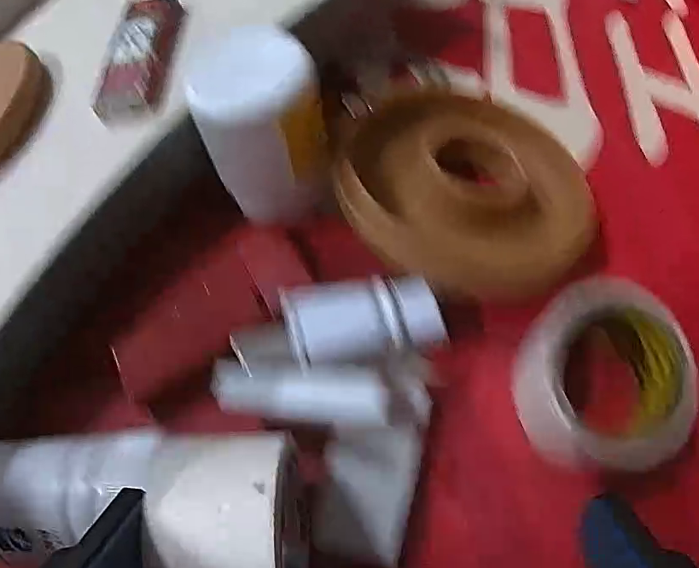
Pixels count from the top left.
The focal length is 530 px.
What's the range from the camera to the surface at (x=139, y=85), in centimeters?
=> 18.3 cm.
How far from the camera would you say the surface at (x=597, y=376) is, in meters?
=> 0.152 m.
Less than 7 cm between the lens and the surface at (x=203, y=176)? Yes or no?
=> No.
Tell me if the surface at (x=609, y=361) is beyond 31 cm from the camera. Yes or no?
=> No.
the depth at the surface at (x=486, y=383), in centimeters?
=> 15.3 cm.
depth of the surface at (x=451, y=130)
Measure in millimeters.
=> 161 mm.
